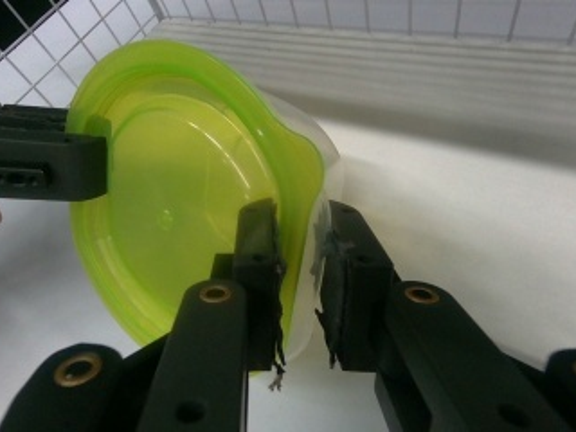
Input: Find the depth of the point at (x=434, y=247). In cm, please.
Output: 15.8 centimetres or so.
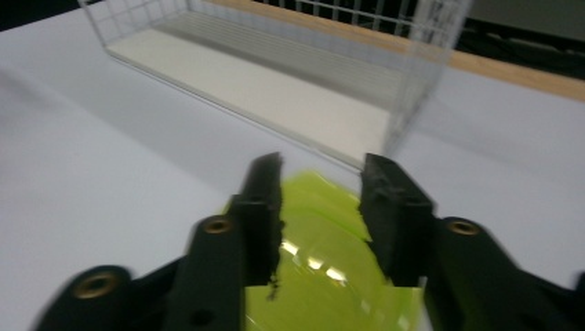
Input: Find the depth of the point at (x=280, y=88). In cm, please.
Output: 32.4 centimetres or so.
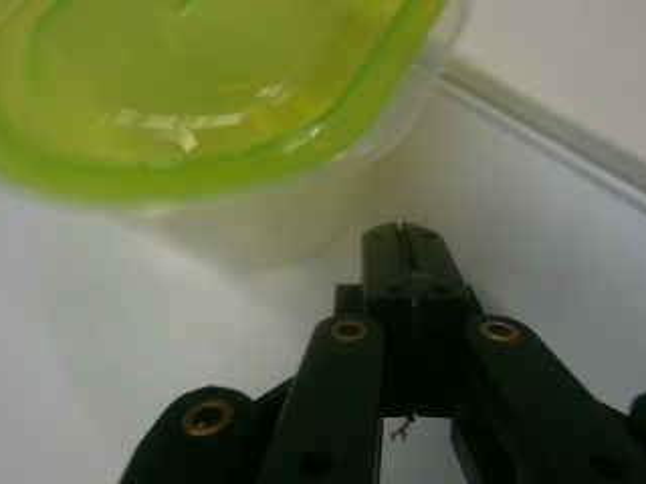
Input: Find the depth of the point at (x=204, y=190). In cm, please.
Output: 12.4 centimetres or so.
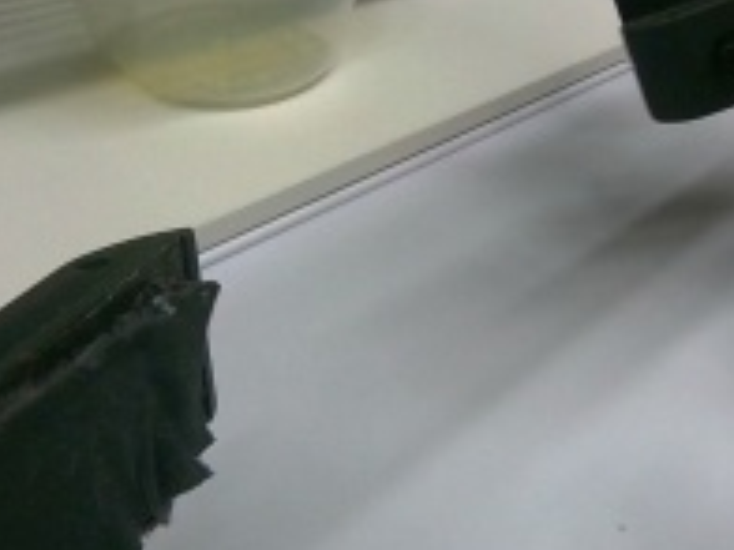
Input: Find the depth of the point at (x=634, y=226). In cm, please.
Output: 25.7 centimetres or so.
